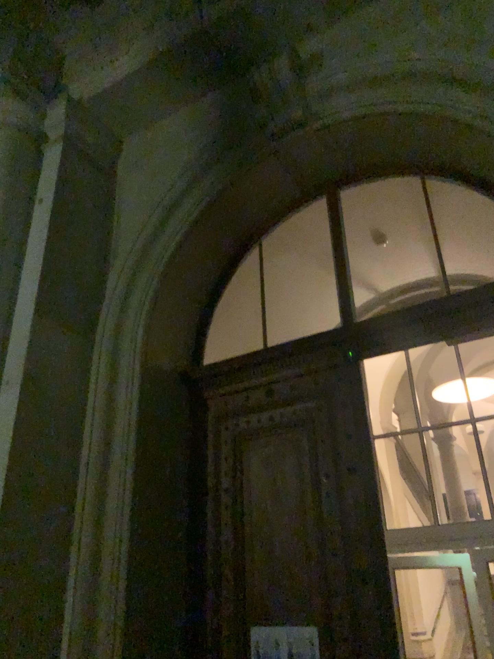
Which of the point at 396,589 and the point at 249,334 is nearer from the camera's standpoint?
the point at 396,589

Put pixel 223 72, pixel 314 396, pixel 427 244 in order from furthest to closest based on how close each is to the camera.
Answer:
pixel 427 244 > pixel 223 72 > pixel 314 396

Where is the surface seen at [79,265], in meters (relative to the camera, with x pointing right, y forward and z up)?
(-1.18, 3.93, 0.41)

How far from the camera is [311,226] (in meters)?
4.66

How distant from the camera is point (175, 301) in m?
3.99

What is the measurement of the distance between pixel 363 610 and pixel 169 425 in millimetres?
1648

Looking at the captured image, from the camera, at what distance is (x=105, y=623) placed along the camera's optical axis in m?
2.92

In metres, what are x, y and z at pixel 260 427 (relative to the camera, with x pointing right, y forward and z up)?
(0.09, 3.63, -0.69)

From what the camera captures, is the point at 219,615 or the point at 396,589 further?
the point at 219,615

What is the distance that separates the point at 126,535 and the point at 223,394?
3.73 feet

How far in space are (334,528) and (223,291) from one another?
2.21 m

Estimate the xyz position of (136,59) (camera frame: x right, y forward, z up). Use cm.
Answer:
(-81, 407, 194)

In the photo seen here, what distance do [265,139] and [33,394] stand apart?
2.23 meters

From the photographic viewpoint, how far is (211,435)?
379 cm

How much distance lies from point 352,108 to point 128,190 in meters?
1.83

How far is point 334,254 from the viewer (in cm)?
379

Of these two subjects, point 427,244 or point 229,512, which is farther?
point 427,244

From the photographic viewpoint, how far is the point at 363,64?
3416 millimetres

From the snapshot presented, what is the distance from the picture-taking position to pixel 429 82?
10.3 ft

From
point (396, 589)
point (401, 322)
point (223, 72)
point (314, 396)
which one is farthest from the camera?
point (223, 72)

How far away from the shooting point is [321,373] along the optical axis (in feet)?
11.5

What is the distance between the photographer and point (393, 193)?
423 centimetres

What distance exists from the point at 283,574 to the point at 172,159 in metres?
2.97
